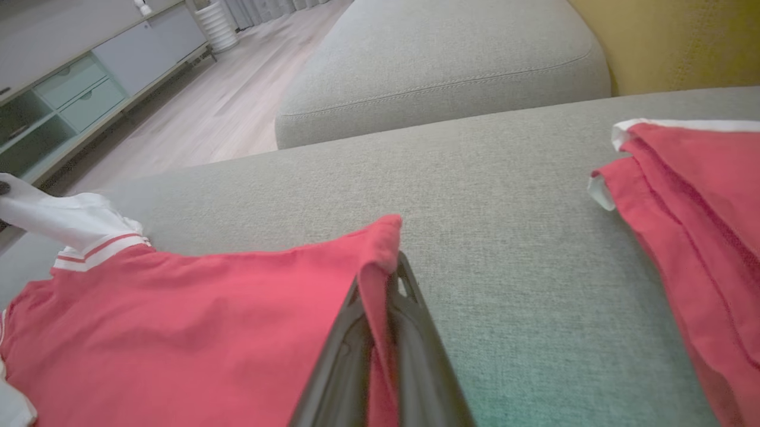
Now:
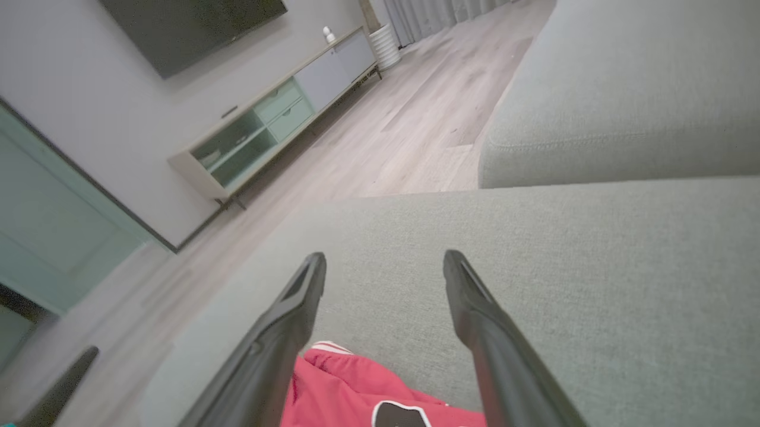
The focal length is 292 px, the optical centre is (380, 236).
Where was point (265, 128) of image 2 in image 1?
[54, 115]
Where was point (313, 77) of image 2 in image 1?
[121, 54]
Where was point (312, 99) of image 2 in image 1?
[122, 80]
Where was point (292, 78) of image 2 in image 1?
[90, 53]
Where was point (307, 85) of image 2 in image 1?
[113, 62]
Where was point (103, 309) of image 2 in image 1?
out of view
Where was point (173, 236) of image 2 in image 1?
out of view
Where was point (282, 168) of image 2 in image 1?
[90, 165]
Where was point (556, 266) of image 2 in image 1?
[269, 208]
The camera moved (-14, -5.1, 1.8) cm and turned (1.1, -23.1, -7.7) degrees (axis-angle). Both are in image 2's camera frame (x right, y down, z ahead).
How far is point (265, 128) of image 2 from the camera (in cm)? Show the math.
In image 1: (54, 115)
Lens distortion: too large to triangulate
Depth ≈ 206.2 cm
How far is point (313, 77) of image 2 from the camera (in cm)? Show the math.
In image 1: (121, 54)
Lens distortion: too large to triangulate
Depth ≈ 229.4 cm
